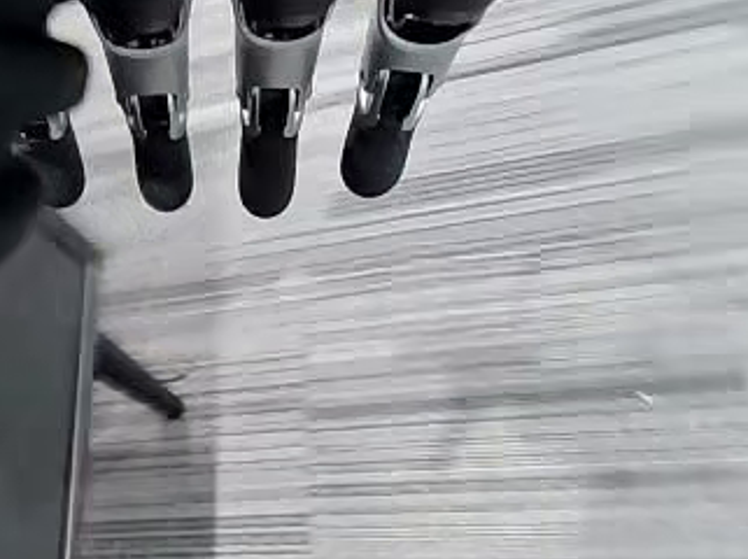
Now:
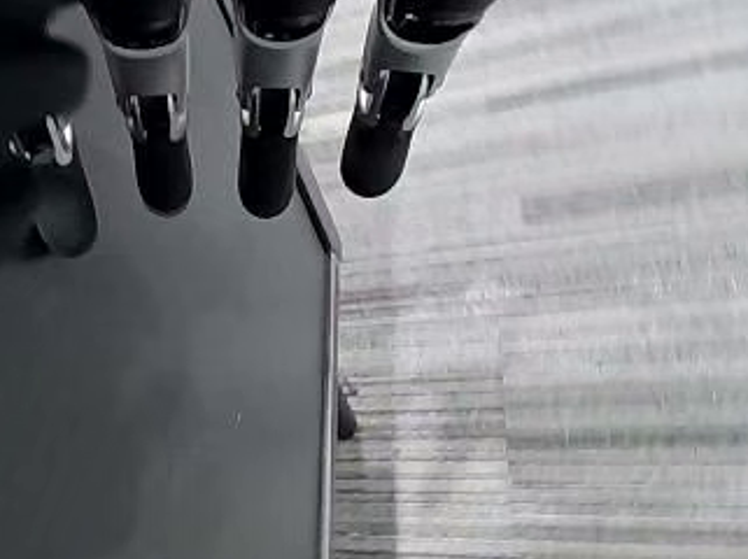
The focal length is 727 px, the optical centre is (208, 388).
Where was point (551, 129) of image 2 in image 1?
hidden
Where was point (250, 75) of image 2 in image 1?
on the gripper
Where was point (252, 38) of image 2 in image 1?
on the gripper
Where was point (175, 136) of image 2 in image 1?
on the gripper
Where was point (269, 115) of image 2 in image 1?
on the gripper
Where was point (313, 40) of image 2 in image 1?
on the gripper
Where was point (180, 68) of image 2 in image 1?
on the gripper
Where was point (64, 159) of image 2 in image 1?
on the gripper
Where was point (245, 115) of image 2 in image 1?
on the gripper
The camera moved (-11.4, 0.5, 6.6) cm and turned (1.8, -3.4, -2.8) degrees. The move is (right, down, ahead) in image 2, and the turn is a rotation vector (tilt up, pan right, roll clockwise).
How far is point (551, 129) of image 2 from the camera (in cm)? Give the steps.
Match in image 1: hidden, so can't triangulate
Depth by eye ~ 67.1 cm
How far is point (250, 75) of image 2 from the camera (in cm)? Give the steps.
Match in image 1: it moves with the camera, so can't triangulate
Depth by eye ~ 14.0 cm
